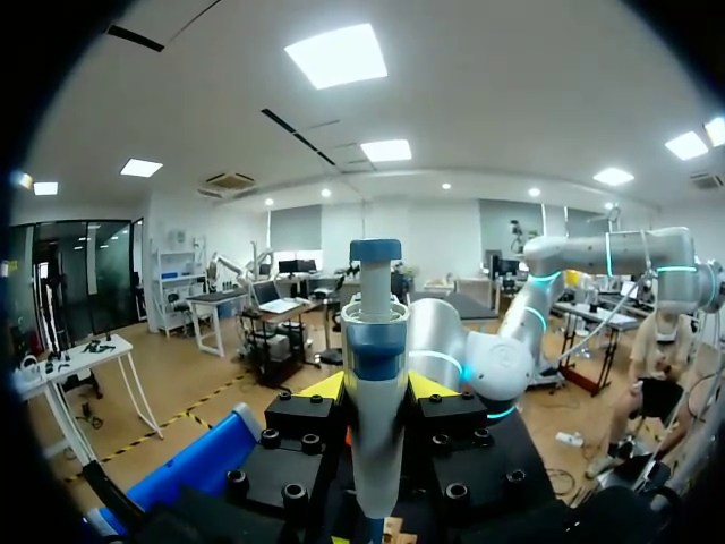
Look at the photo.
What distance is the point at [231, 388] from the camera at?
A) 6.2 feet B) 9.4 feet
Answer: A) 6.2 feet
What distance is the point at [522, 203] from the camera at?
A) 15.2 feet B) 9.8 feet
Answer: A) 15.2 feet
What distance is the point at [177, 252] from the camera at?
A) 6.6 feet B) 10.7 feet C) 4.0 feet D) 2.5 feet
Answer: B) 10.7 feet
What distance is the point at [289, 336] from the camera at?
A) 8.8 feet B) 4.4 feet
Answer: A) 8.8 feet
